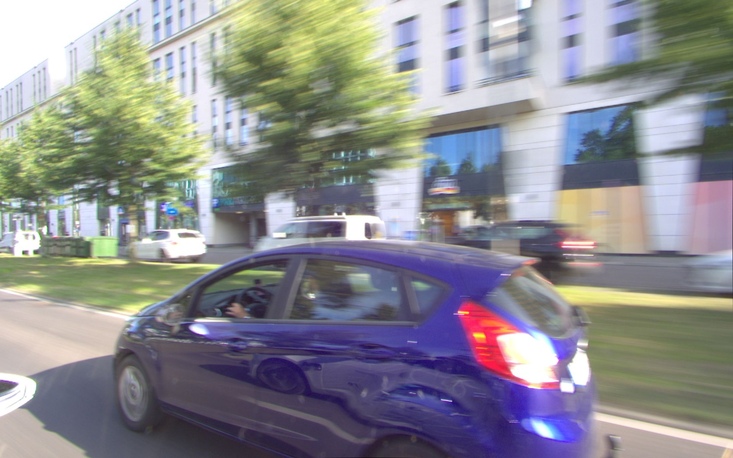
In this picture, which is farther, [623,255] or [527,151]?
[527,151]

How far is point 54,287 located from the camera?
10513 millimetres

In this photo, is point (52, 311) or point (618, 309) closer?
point (618, 309)

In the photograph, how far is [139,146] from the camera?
14.8 m

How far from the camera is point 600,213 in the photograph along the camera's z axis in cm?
1816

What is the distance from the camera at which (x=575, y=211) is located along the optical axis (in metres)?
18.7

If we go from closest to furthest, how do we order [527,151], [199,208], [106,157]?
1. [106,157]
2. [527,151]
3. [199,208]

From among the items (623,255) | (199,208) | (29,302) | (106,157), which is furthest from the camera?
(199,208)

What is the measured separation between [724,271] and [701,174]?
38.8 feet

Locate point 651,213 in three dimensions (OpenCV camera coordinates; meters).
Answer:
(12.90, -0.96, 16.98)

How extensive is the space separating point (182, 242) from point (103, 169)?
14.9ft

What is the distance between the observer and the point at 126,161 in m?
14.7

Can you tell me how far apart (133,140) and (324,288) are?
45.5 feet

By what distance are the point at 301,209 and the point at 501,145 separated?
25.3 metres

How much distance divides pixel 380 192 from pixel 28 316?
19273 mm

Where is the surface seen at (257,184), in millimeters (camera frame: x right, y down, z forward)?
(-3443, -1553, 11739)

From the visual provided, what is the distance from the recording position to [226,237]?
36.4m

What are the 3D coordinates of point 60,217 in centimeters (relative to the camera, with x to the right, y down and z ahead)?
(-4308, -245, 5274)

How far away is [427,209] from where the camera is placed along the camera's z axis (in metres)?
22.9

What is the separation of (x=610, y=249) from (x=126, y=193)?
22.1 m

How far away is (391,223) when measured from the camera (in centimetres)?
2358

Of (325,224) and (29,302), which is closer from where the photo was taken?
(29,302)

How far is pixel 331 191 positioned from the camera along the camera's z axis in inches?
1059
